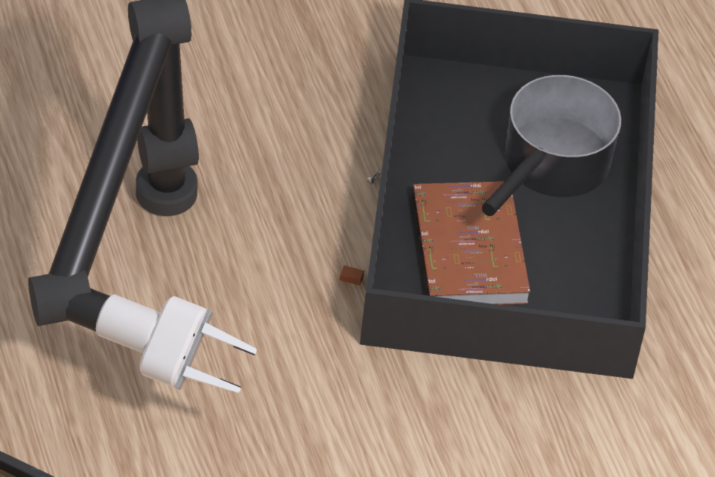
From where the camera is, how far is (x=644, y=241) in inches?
154.81

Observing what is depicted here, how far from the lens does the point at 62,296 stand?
12.300 feet

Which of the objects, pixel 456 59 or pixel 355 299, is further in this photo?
pixel 456 59

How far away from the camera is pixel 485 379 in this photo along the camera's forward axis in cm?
389.9

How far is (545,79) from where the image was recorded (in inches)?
163.96

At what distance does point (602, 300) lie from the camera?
4.006 meters

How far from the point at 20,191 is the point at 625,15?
3.425ft

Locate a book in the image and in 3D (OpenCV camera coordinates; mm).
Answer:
(469,244), at (167, 8, 4023)

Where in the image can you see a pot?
(558,139)

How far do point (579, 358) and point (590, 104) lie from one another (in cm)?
48.3

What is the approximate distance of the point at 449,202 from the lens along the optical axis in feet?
13.363

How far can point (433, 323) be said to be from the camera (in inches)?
152.32

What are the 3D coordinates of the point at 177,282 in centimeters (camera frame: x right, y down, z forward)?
(-26.5, 6.4, 397.5)

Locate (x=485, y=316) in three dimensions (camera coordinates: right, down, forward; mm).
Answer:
(182, 111, 3845)

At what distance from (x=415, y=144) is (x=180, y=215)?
0.392 meters

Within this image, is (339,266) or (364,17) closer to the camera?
(339,266)

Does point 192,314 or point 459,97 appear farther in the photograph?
point 459,97

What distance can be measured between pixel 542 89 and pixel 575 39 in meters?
0.116

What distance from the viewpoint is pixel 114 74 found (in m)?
4.236
